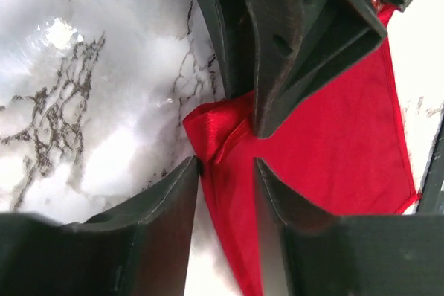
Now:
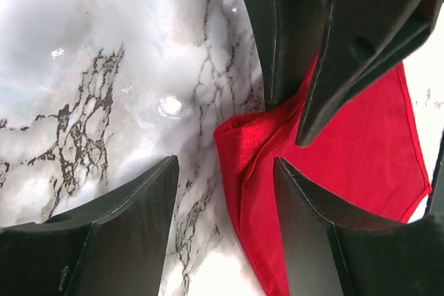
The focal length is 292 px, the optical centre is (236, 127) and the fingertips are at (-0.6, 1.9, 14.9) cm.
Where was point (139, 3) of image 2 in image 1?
out of view
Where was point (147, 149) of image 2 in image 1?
[124, 136]
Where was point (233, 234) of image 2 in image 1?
[210, 227]
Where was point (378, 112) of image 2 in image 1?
[364, 116]
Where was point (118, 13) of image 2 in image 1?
[101, 2]
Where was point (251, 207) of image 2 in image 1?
[230, 201]
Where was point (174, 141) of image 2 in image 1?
[151, 130]
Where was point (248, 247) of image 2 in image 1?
[226, 241]
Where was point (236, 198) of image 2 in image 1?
[211, 189]
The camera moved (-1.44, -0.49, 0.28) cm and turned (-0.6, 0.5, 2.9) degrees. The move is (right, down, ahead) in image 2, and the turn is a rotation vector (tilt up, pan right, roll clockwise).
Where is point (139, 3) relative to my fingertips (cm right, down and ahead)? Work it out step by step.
Match in image 1: out of view, so can't triangulate
Depth by eye ≈ 14.1 cm
Right of the camera = (x − centre x) × depth / focal length = (139 − 236) × 14.1 / 292 = -4.7 cm
Down from the camera = (y − centre y) × depth / focal length = (3 − 127) × 14.1 / 292 = -6.0 cm
From the fingertips = (right, down, depth) − fingertips = (-4.7, -6.0, 14.1) − (-0.6, 1.9, 14.9) = (-4.1, -7.9, -0.8) cm
Between the fingers? no
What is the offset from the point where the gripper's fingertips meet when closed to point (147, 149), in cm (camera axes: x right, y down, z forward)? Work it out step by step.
Match in image 1: (124, 136)
Lens distortion: small
With the camera's turn undone = (124, 136) rotated by (0.6, -0.5, -2.9) degrees = (122, 139)
Parallax in x = 122 − 147 = -25 px
Pixels from centre = 122 − 236 = -114 px
Depth = (focal length × move right − pixels from centre × move ahead) / parallax = (292 × (-1.44) − (-114) × 0.28) / (-25) = (-420.48 − (-31.92)) / (-25) = -388.56 / (-25) = 15.5 cm
Right of the camera = (x − centre x) × depth / focal length = (147 − 236) × 15.5 / 292 = -4.7 cm
Down from the camera = (y − centre y) × depth / focal length = (149 − 127) × 15.5 / 292 = 1.2 cm
From the fingertips = (right, down, depth) − fingertips = (-4.7, 1.2, 15.5) − (-0.6, 1.9, 14.9) = (-4.1, -0.7, 0.6) cm
Between the fingers? maybe
